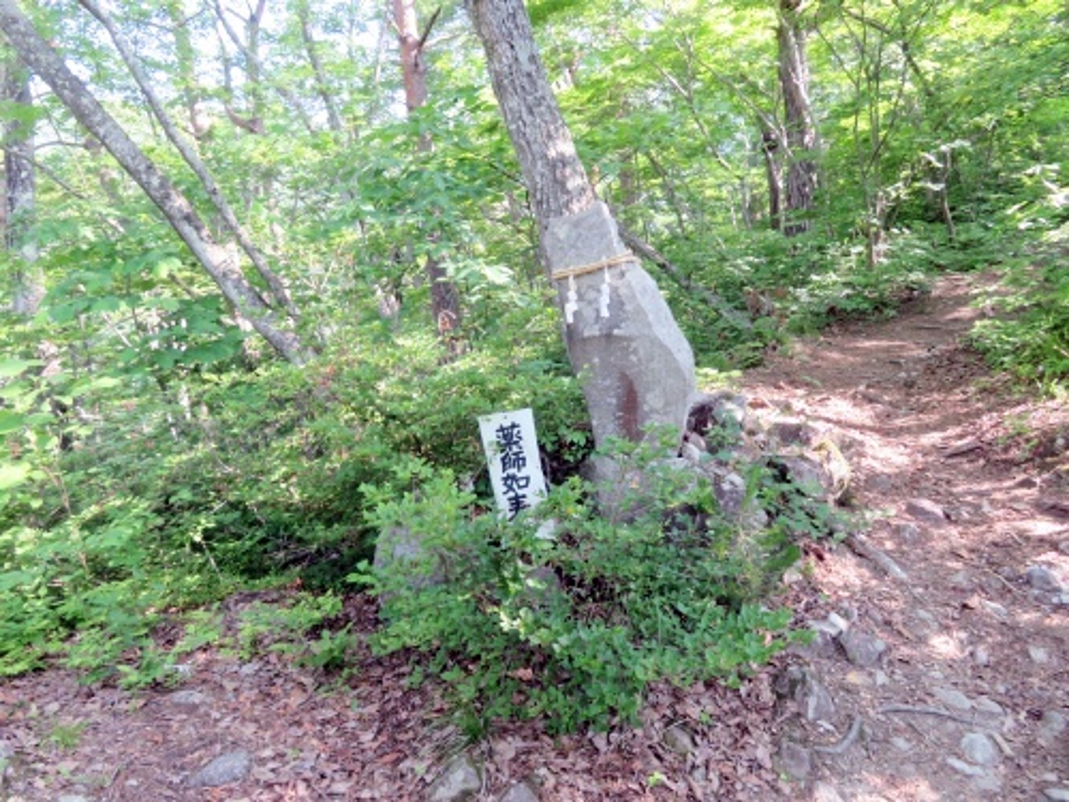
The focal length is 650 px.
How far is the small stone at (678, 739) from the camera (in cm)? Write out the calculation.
Endpoints: (662, 741), (693, 741)
Physical size ≈ 11.3 cm
Size in pixels = 693 − 662 = 31 px
Distance = focal length × physical size ÷ size in pixels = 650 × 11.3 ÷ 31 = 236.9 cm
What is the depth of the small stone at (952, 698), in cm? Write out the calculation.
Endpoints: (933, 688), (971, 707)
Physical size ≈ 17.8 cm
Size in pixels = √((971 − 933)² + (707 − 688)²) = 42 px
Distance = focal length × physical size ÷ size in pixels = 650 × 17.8 ÷ 42 = 275.5 cm
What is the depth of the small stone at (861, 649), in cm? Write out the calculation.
Endpoints: (836, 636), (881, 659)
Physical size ≈ 23.1 cm
Size in pixels = √((881 − 836)² + (659 − 636)²) = 51 px
Distance = focal length × physical size ÷ size in pixels = 650 × 23.1 ÷ 51 = 294.4 cm
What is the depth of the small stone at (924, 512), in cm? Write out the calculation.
Endpoints: (905, 503), (948, 518)
Physical size ≈ 27.2 cm
Size in pixels = √((948 − 905)² + (518 − 503)²) = 46 px
Distance = focal length × physical size ÷ size in pixels = 650 × 27.2 ÷ 46 = 384.3 cm
